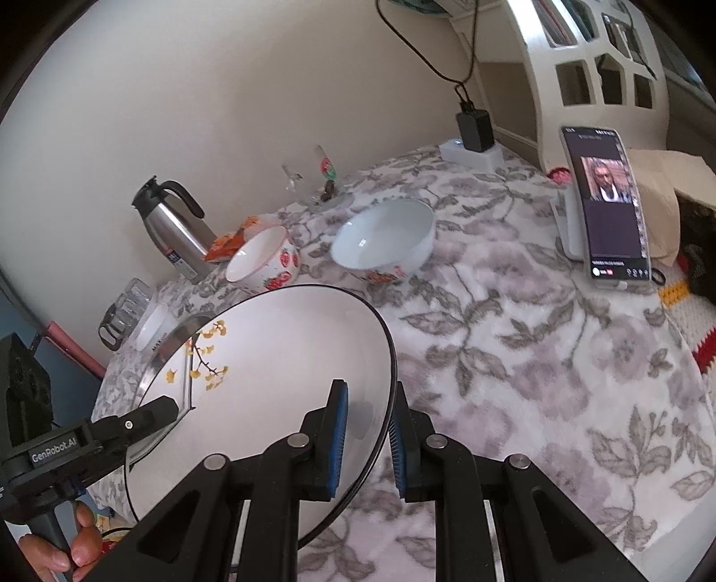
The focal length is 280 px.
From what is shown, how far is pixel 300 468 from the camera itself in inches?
2.69

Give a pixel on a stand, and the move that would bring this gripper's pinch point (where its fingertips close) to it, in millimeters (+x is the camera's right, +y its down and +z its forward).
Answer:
(572, 228), offset (193, -118, 62)

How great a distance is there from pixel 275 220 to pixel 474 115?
439 mm

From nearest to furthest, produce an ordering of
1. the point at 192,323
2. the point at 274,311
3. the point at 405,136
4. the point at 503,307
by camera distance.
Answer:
the point at 274,311 < the point at 503,307 < the point at 192,323 < the point at 405,136

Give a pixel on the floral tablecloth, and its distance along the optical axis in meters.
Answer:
(537,358), 0.182 meters

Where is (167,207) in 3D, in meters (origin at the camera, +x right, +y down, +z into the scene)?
(-0.431, -0.237, 0.460)

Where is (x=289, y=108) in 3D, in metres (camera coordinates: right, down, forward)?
(-0.159, -0.450, 0.458)

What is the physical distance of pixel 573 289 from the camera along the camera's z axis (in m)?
0.196

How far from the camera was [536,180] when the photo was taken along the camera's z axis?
30.2cm

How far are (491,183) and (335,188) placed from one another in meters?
0.277

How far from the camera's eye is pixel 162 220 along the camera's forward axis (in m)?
0.462

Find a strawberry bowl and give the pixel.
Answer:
(264,259)

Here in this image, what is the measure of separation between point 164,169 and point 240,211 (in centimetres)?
26.2

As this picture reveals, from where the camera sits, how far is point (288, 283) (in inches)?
14.60

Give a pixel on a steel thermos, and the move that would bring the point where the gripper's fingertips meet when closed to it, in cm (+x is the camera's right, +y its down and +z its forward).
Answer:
(173,226), offset (-42.0, -23.4, 35.1)

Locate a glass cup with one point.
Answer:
[313,179]

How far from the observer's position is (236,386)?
17.3 cm

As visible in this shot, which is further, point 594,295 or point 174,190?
point 174,190

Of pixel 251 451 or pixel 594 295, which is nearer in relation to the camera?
pixel 251 451

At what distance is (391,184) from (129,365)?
30.43 inches

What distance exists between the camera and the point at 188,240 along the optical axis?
511 mm

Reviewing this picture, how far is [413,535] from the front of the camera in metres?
0.144

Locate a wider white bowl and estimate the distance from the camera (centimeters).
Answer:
(385, 237), 31.1 centimeters
